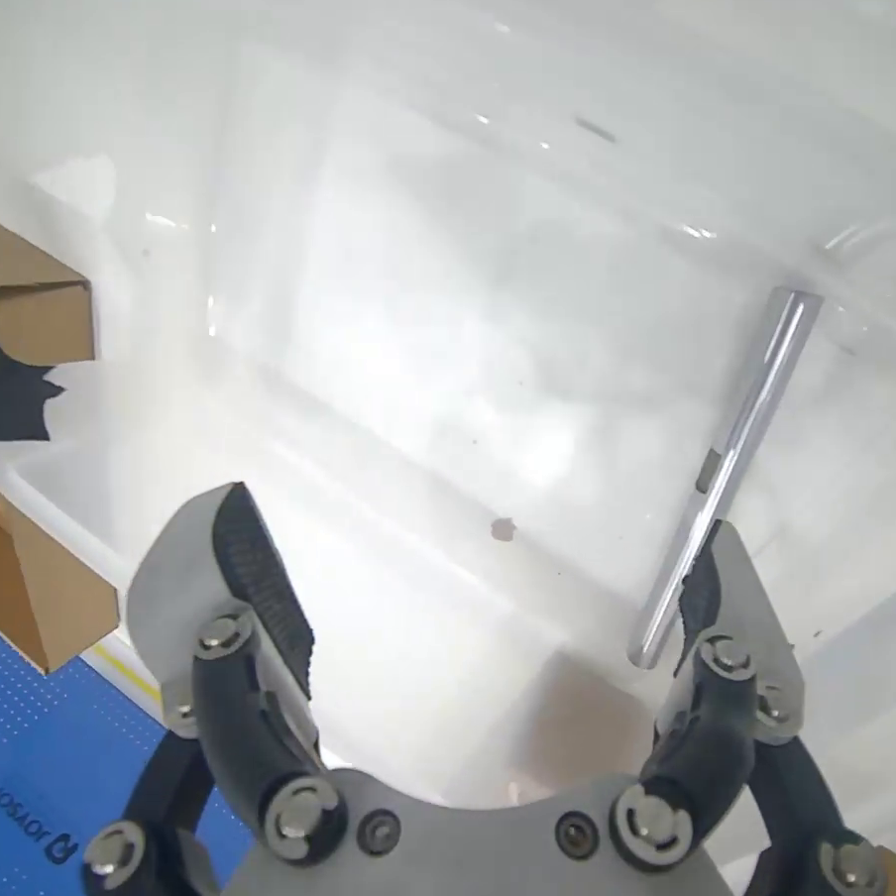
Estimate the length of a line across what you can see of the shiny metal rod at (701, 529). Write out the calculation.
Physical span ≈ 15.0 cm
Edges: (645, 668), (799, 291)
Apparent span = √((799 − 645)² + (668 − 291)²) = 407 px
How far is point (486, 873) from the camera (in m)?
0.056
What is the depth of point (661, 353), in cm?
15.1
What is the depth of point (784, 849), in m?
0.068
